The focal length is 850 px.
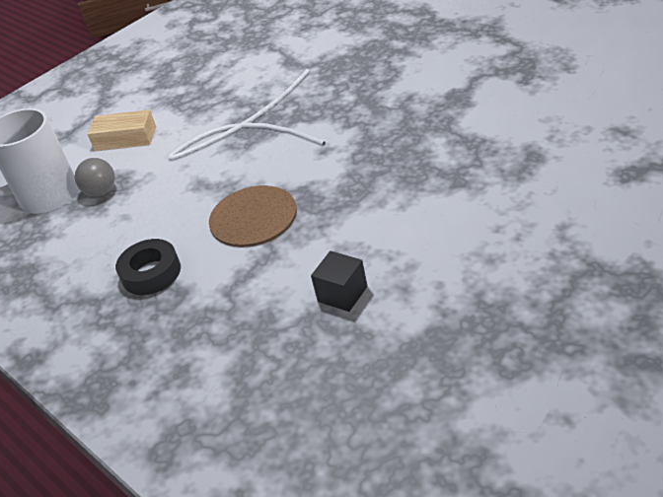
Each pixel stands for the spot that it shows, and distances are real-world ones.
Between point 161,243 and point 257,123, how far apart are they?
0.728 feet

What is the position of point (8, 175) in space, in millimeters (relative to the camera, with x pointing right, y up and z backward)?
(-344, 78, -919)

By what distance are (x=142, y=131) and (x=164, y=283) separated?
0.826 feet

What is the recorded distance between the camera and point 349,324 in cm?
75.1

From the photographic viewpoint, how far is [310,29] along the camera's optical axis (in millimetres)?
1155

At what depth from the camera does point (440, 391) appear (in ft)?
2.238

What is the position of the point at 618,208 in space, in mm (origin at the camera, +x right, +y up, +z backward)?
(271, 38, -801)

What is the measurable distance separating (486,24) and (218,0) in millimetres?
413

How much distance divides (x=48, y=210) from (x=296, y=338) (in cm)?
36.5

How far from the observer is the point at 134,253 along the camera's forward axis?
0.842m

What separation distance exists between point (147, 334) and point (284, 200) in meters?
0.203

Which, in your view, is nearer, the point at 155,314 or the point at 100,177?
the point at 155,314

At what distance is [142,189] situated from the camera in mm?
950

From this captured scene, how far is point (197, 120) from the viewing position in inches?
40.74

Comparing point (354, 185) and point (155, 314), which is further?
point (354, 185)

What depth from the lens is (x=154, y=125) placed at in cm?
103.3

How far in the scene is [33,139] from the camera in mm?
896

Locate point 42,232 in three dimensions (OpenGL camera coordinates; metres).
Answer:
(-0.310, 0.017, -0.924)

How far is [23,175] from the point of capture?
0.914 m

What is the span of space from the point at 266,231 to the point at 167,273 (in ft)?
0.353
